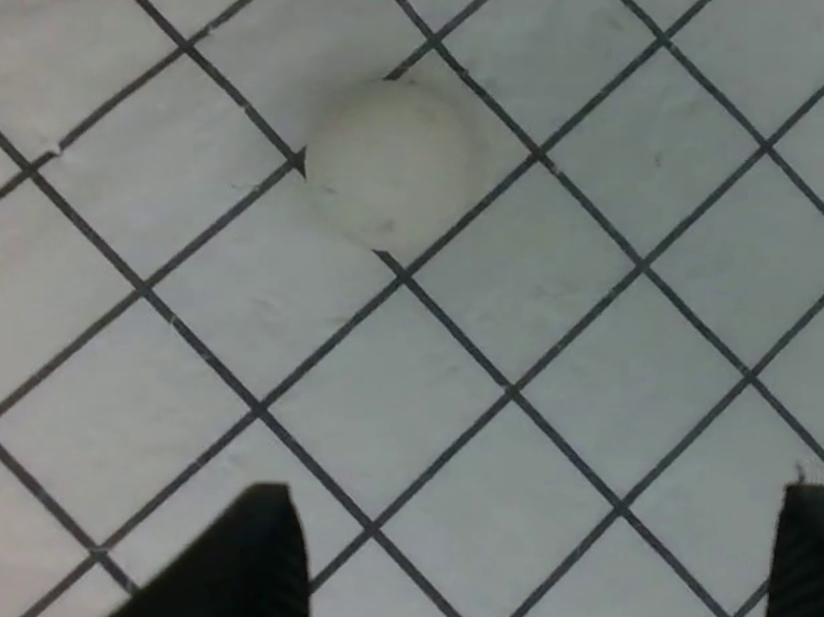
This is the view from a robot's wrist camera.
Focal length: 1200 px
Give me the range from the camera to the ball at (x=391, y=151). About 26.5 cm from the camera.
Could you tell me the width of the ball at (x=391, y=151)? 3.7 cm wide.
